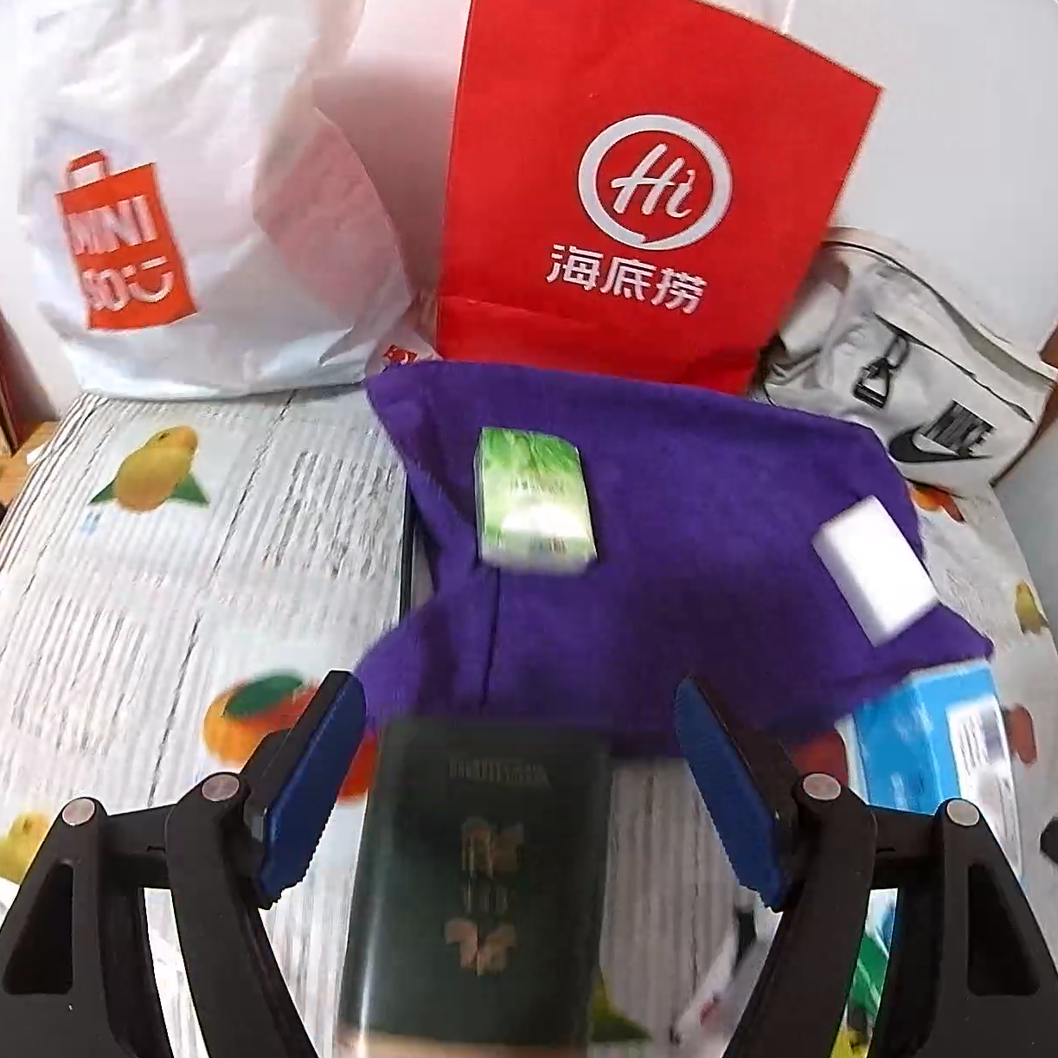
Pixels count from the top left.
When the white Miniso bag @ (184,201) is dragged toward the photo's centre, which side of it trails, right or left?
left
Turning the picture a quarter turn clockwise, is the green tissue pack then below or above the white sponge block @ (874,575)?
above
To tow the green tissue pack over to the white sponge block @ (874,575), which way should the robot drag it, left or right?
right
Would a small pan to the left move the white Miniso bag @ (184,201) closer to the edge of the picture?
no
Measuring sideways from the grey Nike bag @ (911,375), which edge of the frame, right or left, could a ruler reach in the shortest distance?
right
